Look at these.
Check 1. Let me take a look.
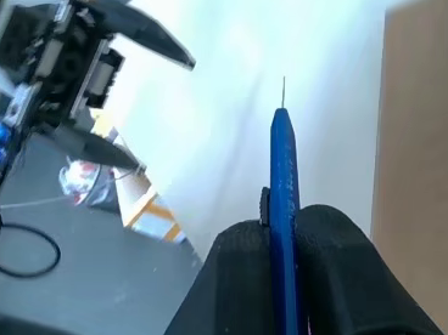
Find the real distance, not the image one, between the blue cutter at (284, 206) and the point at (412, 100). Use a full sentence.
The distance separating the blue cutter at (284, 206) and the point at (412, 100) is roughly 13.4 cm.

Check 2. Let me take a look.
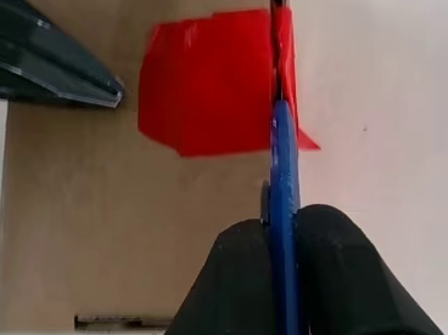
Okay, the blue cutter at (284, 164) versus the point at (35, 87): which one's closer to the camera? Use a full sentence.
Of the blue cutter at (284, 164) and the point at (35, 87), the shallower in depth is the blue cutter at (284, 164).

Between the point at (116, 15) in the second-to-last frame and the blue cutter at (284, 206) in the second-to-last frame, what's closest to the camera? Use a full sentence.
Of the point at (116, 15) in the second-to-last frame and the blue cutter at (284, 206) in the second-to-last frame, nearest the camera position is the blue cutter at (284, 206) in the second-to-last frame.

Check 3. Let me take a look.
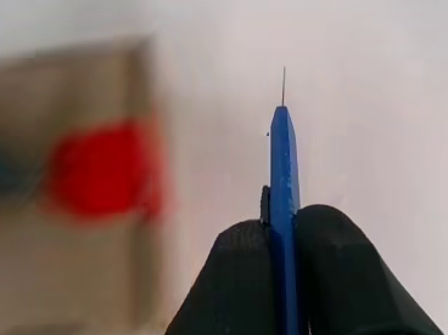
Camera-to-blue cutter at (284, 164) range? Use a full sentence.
The camera sees the blue cutter at (284, 164) at a depth of 9.7 cm.

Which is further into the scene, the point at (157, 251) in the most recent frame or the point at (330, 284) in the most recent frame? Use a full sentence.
Of the point at (157, 251) in the most recent frame and the point at (330, 284) in the most recent frame, the one with the larger depth is the point at (157, 251) in the most recent frame.

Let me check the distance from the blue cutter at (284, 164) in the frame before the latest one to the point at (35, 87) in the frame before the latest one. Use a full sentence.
A straight line from the blue cutter at (284, 164) in the frame before the latest one to the point at (35, 87) in the frame before the latest one would be 7.7 cm long.

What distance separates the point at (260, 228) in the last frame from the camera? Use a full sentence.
Looking through the camera, the point at (260, 228) in the last frame is about 8.1 cm away.

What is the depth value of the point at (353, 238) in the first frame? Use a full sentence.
From the lens, the point at (353, 238) in the first frame is about 7.2 cm away.

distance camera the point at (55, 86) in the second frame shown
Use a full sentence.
In camera coordinates, the point at (55, 86) in the second frame shown has a depth of 13.7 cm.

